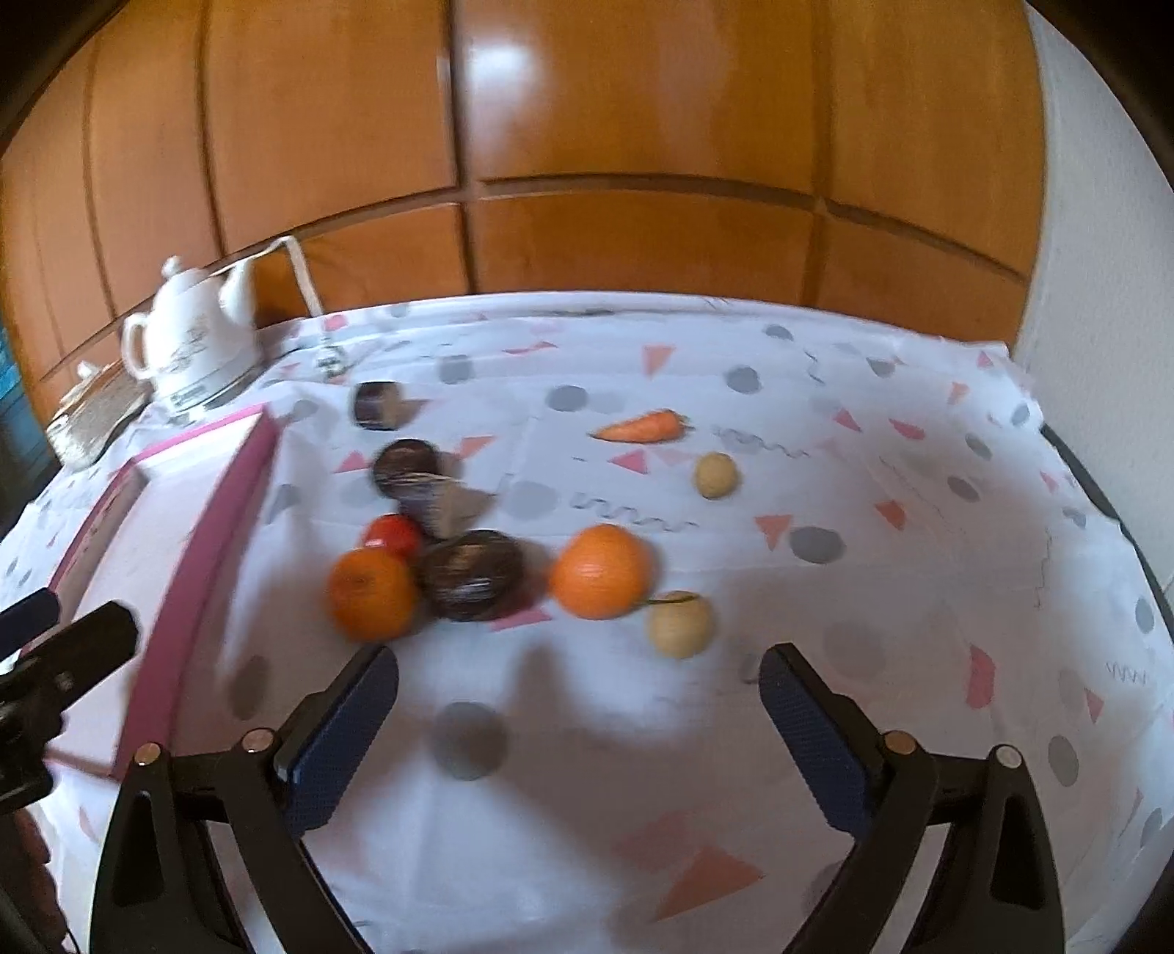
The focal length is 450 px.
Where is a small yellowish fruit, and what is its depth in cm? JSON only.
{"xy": [717, 475], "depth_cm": 23.9}
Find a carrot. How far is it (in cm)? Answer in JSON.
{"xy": [643, 426], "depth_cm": 28.5}
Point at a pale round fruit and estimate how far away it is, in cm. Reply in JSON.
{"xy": [681, 622], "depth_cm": 16.7}
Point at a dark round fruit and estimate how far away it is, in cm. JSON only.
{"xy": [472, 574], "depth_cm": 17.7}
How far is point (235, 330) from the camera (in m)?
0.38
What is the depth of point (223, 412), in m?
0.34
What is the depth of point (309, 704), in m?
0.07
